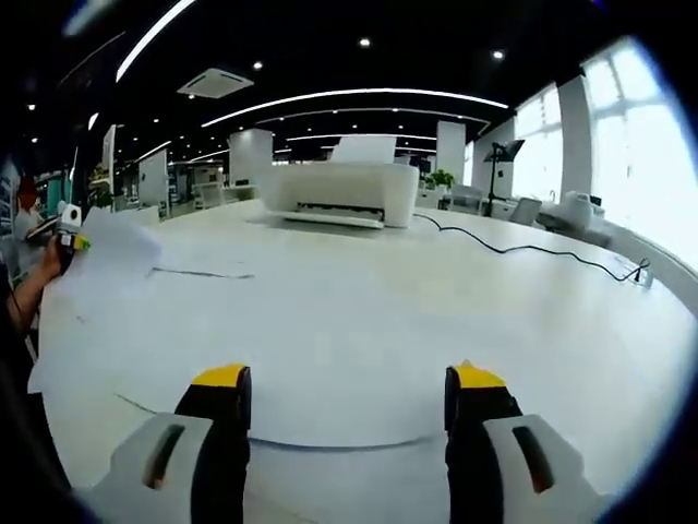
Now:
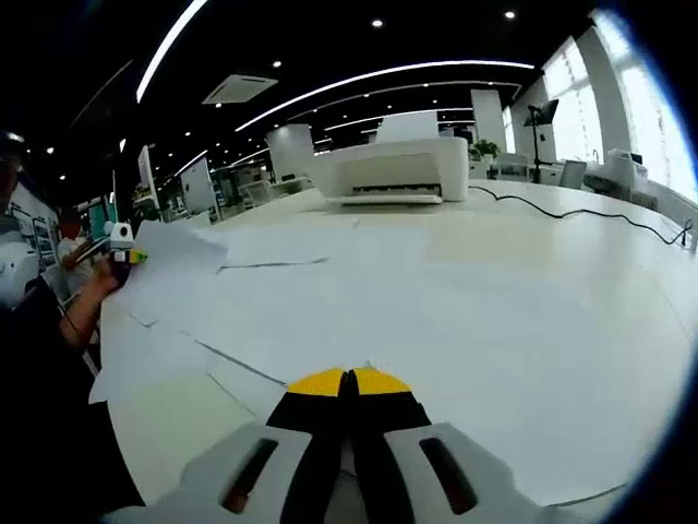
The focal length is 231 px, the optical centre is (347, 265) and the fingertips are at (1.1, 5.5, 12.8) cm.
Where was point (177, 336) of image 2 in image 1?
[106, 335]
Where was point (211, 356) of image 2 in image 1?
[135, 361]
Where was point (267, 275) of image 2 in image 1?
[199, 284]
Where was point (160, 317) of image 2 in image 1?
[94, 312]
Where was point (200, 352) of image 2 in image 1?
[126, 355]
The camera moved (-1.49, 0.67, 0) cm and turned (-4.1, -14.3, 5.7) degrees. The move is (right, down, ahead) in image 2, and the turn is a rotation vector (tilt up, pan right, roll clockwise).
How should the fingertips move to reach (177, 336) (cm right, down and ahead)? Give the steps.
Match in image 1: (106, 335)
Lens distortion: too large to triangulate
Depth by eye ≈ 17.4 cm
Right of the camera ≈ -16.9 cm
Down from the camera ≈ 7.0 cm
Offset = (right, down, depth) − fingertips = (-16.9, 7.0, 17.4) − (1.1, 5.5, 12.8) = (-18.0, 1.5, 4.6) cm
Is that point where the fingertips would close? no
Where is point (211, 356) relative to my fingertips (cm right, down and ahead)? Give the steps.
Match in image 1: (135, 361)
Lens distortion: too large to triangulate
Depth by eye ≈ 14.7 cm
Right of the camera ≈ -10.7 cm
Down from the camera ≈ 7.1 cm
Offset = (right, down, depth) − fingertips = (-10.7, 7.1, 14.7) − (1.1, 5.5, 12.8) = (-11.8, 1.6, 1.9) cm
Is that point where the fingertips would close? no
